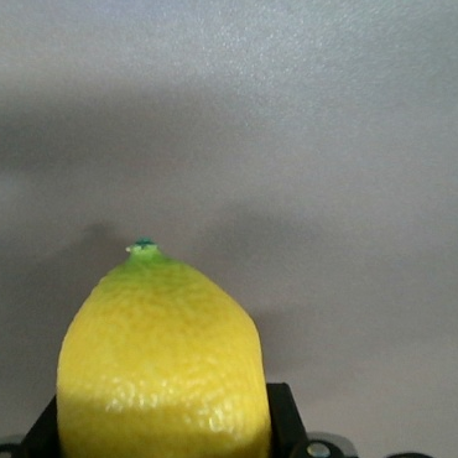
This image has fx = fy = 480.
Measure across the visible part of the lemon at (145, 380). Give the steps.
Actual size: about 5.5 cm
Opposite edges: (57, 380), (264, 380)
Size in the image = 264 - 57 = 207 px
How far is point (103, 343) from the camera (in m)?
0.119
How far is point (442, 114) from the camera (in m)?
0.178
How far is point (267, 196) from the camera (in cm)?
18.2
